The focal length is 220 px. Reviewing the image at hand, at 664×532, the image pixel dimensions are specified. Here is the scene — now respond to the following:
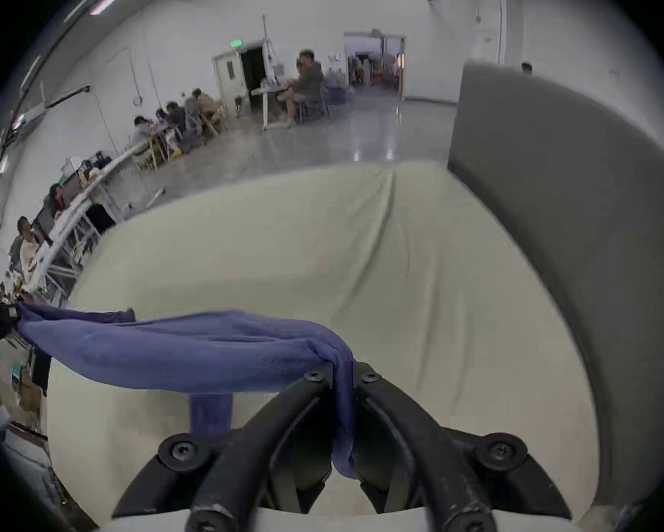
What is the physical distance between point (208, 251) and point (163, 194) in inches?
99.92

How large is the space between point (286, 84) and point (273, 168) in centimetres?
207.0

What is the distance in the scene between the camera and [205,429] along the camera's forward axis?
10.82 inches

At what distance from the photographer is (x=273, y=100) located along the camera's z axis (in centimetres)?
295.7

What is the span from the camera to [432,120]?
340.7 cm

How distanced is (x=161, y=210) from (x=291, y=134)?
2.711 metres

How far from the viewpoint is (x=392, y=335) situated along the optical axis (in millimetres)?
374

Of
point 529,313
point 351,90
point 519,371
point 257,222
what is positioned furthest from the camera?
point 351,90

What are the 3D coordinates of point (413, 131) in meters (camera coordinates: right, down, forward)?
(1.243, -2.111, 2.800)

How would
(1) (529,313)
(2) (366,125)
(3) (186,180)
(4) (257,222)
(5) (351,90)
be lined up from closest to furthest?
1. (1) (529,313)
2. (4) (257,222)
3. (3) (186,180)
4. (2) (366,125)
5. (5) (351,90)

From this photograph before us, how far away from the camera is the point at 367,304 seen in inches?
16.54

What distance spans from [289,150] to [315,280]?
2.475 meters

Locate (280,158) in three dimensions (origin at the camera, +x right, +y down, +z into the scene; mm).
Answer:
(-600, -1232, 2248)

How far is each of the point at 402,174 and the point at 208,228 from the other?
733mm

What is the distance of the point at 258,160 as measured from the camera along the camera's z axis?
7.540 ft

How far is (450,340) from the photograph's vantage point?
0.351 m

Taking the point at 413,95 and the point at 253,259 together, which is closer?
the point at 253,259

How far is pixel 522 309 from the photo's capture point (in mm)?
360

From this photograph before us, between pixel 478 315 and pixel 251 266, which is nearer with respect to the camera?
pixel 478 315

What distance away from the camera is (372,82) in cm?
509.4

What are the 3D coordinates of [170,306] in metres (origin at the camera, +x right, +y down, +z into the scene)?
(-0.426, 0.103, 0.458)

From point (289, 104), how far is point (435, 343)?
3835mm

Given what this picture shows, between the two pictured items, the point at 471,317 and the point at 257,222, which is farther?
the point at 257,222
